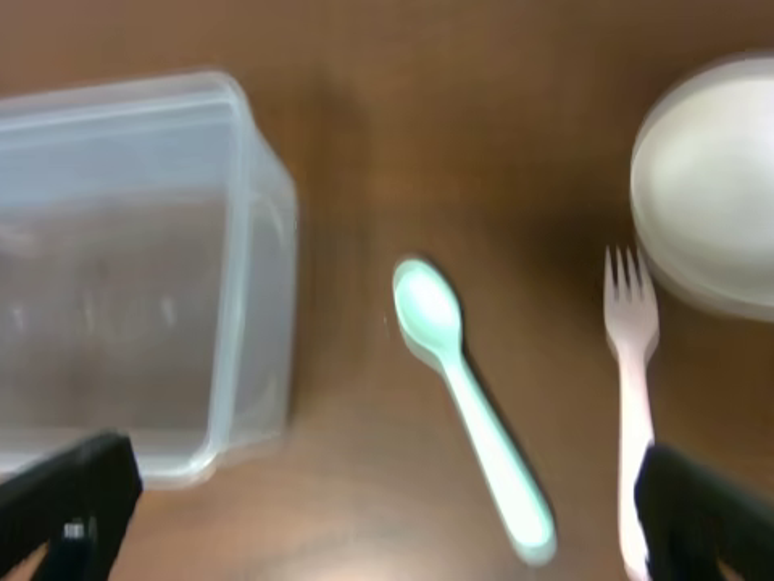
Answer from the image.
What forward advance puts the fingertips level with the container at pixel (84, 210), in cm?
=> Something like 28.9 cm.
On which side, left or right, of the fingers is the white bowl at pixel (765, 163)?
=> Going by the photo, right.
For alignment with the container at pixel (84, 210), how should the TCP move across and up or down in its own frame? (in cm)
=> Shift 21.3 cm left and 3.3 cm down.
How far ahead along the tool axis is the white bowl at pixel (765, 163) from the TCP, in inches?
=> About 8.1 in along the axis.
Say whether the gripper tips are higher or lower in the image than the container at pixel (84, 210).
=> In the image, the gripper tips appear lower than the container at pixel (84, 210).
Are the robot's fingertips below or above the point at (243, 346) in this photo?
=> In the photo, the robot's fingertips are below the point at (243, 346).
